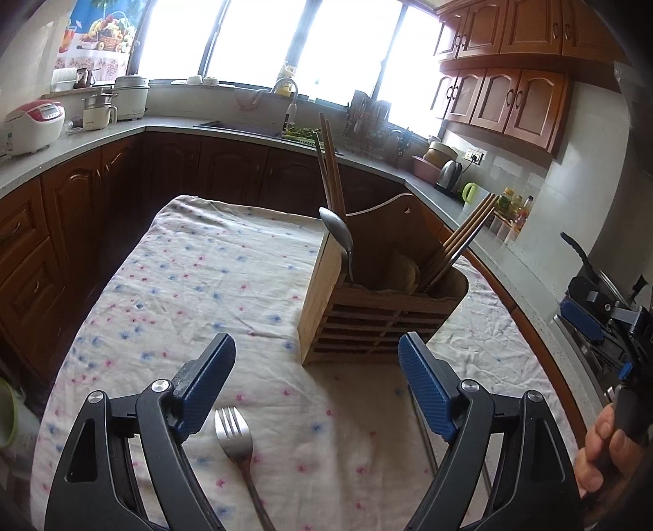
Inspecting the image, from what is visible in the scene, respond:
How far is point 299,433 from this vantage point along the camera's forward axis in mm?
189

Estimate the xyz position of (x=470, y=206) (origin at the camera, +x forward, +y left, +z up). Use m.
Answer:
(1.054, -0.696, 0.282)

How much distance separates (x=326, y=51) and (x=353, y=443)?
6.831ft

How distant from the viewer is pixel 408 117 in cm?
168.0

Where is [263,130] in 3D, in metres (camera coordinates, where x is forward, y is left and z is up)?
(1.378, 0.380, 0.843)

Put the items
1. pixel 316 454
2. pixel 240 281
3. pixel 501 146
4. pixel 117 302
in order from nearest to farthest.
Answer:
pixel 316 454 < pixel 117 302 < pixel 240 281 < pixel 501 146

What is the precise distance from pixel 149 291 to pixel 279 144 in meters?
1.02

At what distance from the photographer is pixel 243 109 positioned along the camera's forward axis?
1378mm

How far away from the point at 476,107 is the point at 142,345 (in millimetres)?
1635

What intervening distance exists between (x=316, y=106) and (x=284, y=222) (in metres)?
1.34

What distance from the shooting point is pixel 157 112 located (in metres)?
1.26

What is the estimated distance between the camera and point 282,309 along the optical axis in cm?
31.1

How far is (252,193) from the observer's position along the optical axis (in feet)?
3.99

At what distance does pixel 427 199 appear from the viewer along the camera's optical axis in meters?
1.02

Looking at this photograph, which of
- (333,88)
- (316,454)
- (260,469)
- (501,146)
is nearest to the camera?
(260,469)

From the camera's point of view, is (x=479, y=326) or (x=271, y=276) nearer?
(x=271, y=276)

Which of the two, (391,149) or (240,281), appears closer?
(240,281)

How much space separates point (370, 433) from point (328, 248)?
0.19 metres

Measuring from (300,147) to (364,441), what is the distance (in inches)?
46.16

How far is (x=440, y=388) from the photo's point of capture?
73 millimetres

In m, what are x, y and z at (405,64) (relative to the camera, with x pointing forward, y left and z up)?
(1.433, -0.634, 1.561)

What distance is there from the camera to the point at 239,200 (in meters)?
1.23

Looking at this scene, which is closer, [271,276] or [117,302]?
[117,302]
